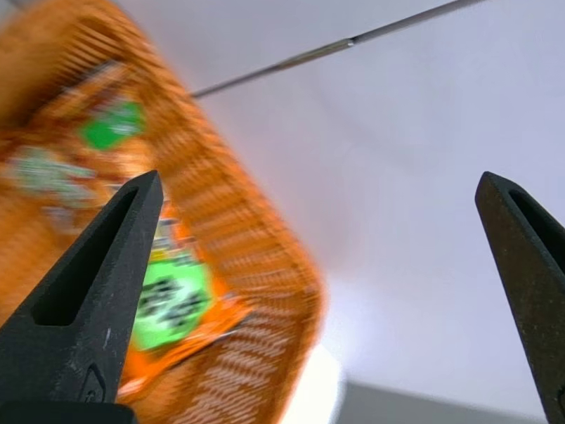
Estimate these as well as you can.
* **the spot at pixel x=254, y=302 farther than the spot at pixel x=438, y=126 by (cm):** 15
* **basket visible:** yes
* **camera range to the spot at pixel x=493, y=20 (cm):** 20
